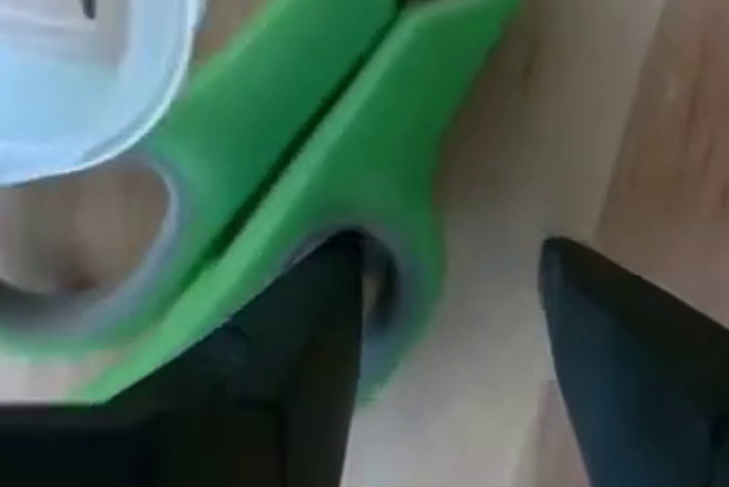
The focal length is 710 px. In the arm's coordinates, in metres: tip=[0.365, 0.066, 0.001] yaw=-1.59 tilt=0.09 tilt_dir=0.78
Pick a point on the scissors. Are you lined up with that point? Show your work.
Scissors: pixel (289, 156)
Going straight down, the gripper lands at: (467, 273)
Error right in the image ≈ -0.023 m
Error up in the image ≈ 0.023 m
Image right, in the arm's axes = (cos(yaw), sin(yaw)) = (cos(-1.59), sin(-1.59)) = (-0.019, -1.000)
Image up, in the arm's axes = (-sin(yaw), cos(yaw)) = (1.000, -0.019)
Move = error right · image right + error up · image up = -0.023 · (-0.019, -1.000) + 0.023 · (1.000, -0.019) = (0.023, 0.023) m
Target = tip + move = (0.365, 0.066) + (0.023, 0.023) = (0.388, 0.089) m
Distance to move = √(0.023² + 0.023²) = 0.033 m
Lined up (within 0.02 m)? 0.033 ≥ 0.02, so no
